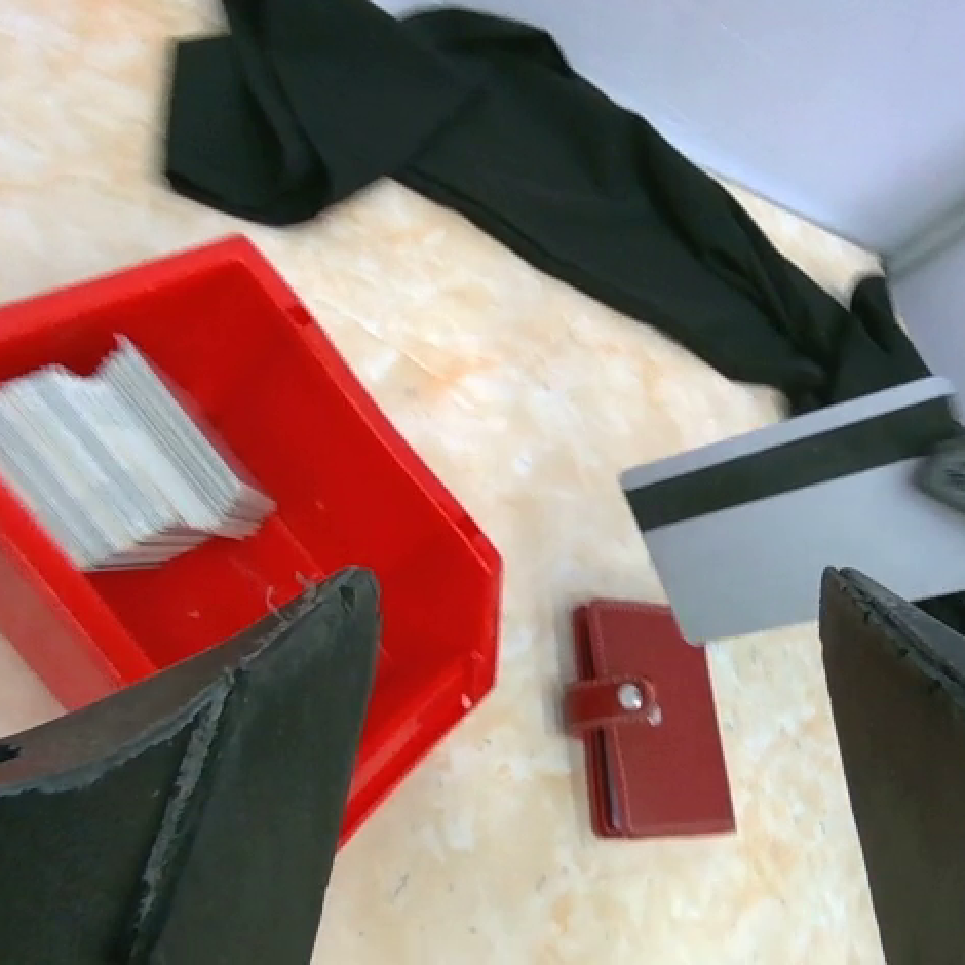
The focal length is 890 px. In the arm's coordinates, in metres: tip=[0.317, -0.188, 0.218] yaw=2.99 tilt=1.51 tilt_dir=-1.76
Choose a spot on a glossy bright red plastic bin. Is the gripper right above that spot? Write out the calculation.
Glossy bright red plastic bin: at (99, 627)
Going straight down, the gripper lands at: (202, 831)
Gap right in the picture ≈ -0.057 m
Gap up in the picture ≈ 0.023 m
Picture right, in the arm's axes = (cos(yaw), sin(yaw)) = (cos(2.99), sin(2.99)) = (-0.989, 0.151)
Picture up, in the arm's axes = (-sin(yaw), cos(yaw)) = (-0.151, -0.989)
Move = gap right * picture right + gap up * picture up = -0.057 * (-0.989, 0.151) + 0.023 * (-0.151, -0.989) = (0.053, -0.031) m
Goal = tip + move = (0.317, -0.188) + (0.053, -0.031) = (0.370, -0.219) m
Distance to move = sqrt(0.053^2 + (-0.031)^2) = 0.061 m
Lined up (within 0.02 m)? 0.061 >= 0.02, so no
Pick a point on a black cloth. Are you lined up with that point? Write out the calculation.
Black cloth: at (335, 97)
Going straight down, the gripper lands at: (202, 831)
Gap right in the picture ≈ -0.035 m, ignoring height (the point only appears right of the landing spot because of the viewpoint)
Gap up in the picture ≈ 0.336 m
Picture right, in the arm's axes = (cos(yaw), sin(yaw)) = (cos(2.99), sin(2.99)) = (-0.989, 0.151)
Picture up, in the arm's axes = (-sin(yaw), cos(yaw)) = (-0.151, -0.989)
Move = gap right * picture right + gap up * picture up = -0.035 * (-0.989, 0.151) + 0.336 * (-0.151, -0.989) = (-0.016, -0.338) m
Goal = tip + move = (0.317, -0.188) + (-0.016, -0.338) = (0.301, -0.526) m
Distance to move = sqrt((-0.016)^2 + (-0.338)^2) = 0.338 m
Lined up (within 0.02 m)? 0.338 >= 0.02, so no
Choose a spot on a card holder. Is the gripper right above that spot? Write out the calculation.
Card holder: at (637, 699)
Going straight down, the gripper lands at: (202, 831)
Gap right in the picture ≈ 0.151 m
Gap up in the picture ≈ 0.071 m
Picture right, in the arm's axes = (cos(yaw), sin(yaw)) = (cos(2.99), sin(2.99)) = (-0.989, 0.151)
Picture up, in the arm's axes = (-sin(yaw), cos(yaw)) = (-0.151, -0.989)
Move = gap right * picture right + gap up * picture up = 0.151 * (-0.989, 0.151) + 0.071 * (-0.151, -0.989) = (-0.160, -0.047) m
Goal = tip + move = (0.317, -0.188) + (-0.160, -0.047) = (0.157, -0.235) m
Distance to move = sqrt((-0.160)^2 + (-0.047)^2) = 0.167 m
Lined up (within 0.02 m)? 0.167 >= 0.02, so no
